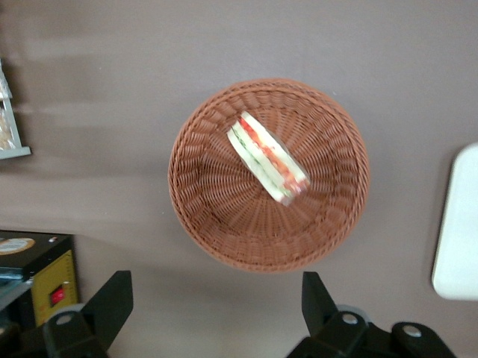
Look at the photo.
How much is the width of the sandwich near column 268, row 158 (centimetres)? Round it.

5

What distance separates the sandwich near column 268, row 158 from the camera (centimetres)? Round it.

37

